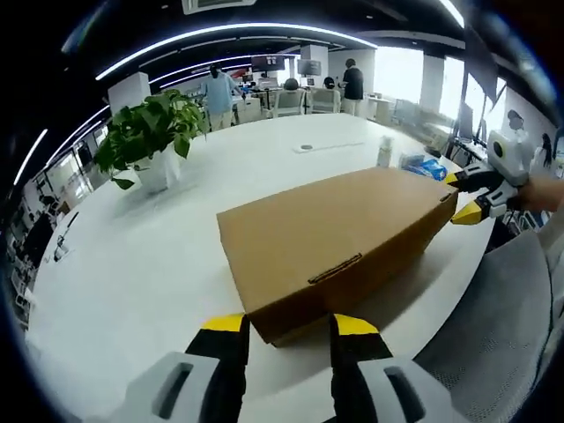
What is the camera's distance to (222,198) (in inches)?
15.62

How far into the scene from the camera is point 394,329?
187mm

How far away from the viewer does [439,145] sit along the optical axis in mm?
1637

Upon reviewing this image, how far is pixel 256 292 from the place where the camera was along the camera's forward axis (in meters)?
0.103

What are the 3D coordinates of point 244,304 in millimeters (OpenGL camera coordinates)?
(-26, -42, -97)

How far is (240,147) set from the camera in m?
0.629

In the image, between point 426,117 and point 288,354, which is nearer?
point 288,354

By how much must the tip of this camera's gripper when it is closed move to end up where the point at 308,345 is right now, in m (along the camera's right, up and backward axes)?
(0.024, -0.084, -0.062)

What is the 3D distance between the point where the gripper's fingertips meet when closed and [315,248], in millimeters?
43

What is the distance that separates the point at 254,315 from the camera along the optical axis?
93 millimetres

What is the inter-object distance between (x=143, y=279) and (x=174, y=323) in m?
0.120

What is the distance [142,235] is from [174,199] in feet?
0.435

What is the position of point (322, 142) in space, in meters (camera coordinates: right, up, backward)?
(0.120, 0.326, -0.632)

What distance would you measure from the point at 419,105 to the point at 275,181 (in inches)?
180.12

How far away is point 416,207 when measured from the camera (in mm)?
160

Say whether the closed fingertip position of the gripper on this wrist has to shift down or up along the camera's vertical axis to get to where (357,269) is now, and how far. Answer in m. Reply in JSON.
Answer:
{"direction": "up", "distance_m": 0.024}

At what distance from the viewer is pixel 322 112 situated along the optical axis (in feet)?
9.258

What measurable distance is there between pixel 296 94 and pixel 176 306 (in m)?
2.598

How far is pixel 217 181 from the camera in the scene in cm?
45.7

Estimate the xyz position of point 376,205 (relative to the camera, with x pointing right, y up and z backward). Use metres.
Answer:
(0.087, 0.024, -0.173)

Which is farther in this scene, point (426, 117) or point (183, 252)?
point (426, 117)

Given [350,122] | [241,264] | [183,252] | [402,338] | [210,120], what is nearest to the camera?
[241,264]

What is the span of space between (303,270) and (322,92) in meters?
3.435

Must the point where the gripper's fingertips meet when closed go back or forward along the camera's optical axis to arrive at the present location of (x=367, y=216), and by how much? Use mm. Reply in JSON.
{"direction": "forward", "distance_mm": 31}

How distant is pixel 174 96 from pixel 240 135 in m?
0.435

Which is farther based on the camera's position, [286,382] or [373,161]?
[373,161]

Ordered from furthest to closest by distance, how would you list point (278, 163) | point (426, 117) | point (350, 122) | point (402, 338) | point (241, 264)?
point (426, 117) > point (350, 122) > point (278, 163) > point (402, 338) > point (241, 264)
